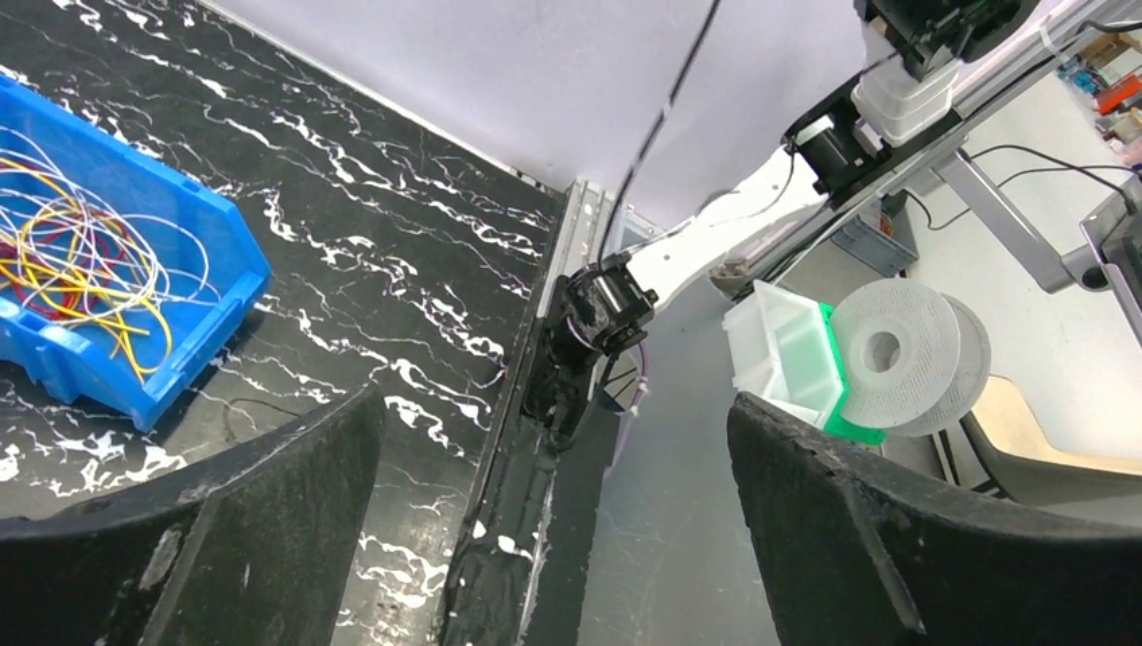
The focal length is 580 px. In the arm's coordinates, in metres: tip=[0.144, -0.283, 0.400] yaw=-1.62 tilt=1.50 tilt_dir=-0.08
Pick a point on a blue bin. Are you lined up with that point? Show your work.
Blue bin: at (61, 353)
Going straight down, the gripper lands at: (307, 617)
Gap right in the image: about -0.189 m
Gap up in the image: about 0.118 m
Image right, in the arm's axes = (cos(yaw), sin(yaw)) = (cos(-1.62), sin(-1.62)) = (-0.049, -0.999)
Image up, in the arm's axes = (-sin(yaw), cos(yaw)) = (0.999, -0.049)
Move = gap right * image right + gap up * image up = -0.189 * (-0.049, -0.999) + 0.118 * (0.999, -0.049) = (0.127, 0.183) m
New position = tip + move = (0.144, -0.283) + (0.127, 0.183) = (0.271, -0.100) m
Distance to move = sqrt(0.127^2 + 0.183^2) = 0.223 m
Lined up (within 0.02 m)? 0.223 >= 0.02, so no
